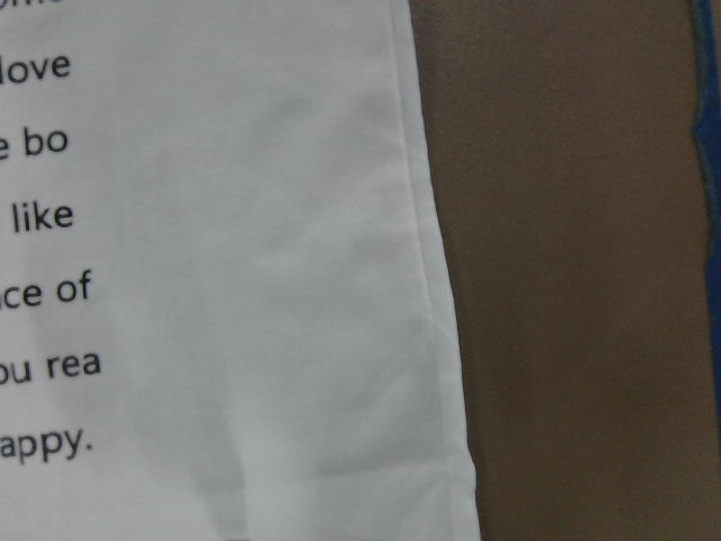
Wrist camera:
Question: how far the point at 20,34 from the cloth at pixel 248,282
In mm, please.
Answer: 100 mm

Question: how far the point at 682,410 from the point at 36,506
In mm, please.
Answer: 192 mm

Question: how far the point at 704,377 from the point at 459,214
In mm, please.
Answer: 86 mm

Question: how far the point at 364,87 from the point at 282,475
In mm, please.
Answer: 116 mm

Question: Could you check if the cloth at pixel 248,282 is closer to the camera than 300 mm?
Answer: yes

